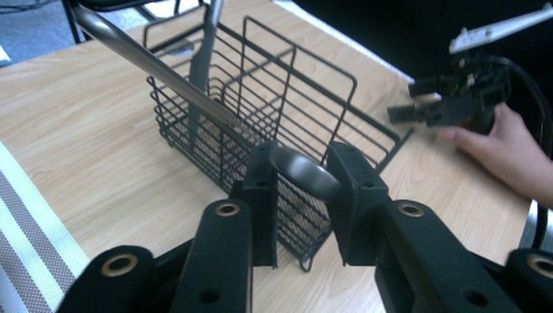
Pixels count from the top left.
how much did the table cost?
Can't tell from the photo.

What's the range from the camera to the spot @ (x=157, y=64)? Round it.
Approx. 0.11 metres.

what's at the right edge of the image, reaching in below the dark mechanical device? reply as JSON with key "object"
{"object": "human hand"}

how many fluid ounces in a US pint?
A US pint is 16 US fluid ounces.

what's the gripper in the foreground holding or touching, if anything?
Its jaws are closed around a curved, dark metallic handle.

